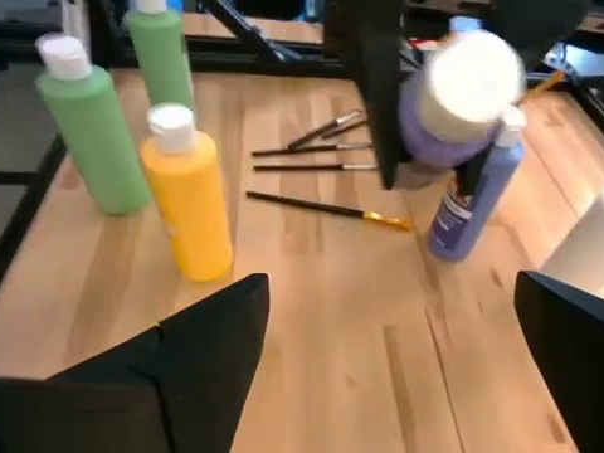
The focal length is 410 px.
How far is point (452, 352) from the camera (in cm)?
35.7
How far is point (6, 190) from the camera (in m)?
1.38
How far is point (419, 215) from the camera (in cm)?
45.9
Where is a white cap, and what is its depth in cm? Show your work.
Location: (62, 50)
Edge pixels: (55, 34), (73, 80)
Size in the image = √((73 − 55)² + (80 − 34)²) = 49 px
Physical size ≈ 3.5 cm
Depth = focal length × physical size / size in the image = 410 × 3.5 / 49 = 29.3 cm
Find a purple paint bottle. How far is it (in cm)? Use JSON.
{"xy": [464, 212], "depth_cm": 36.9}
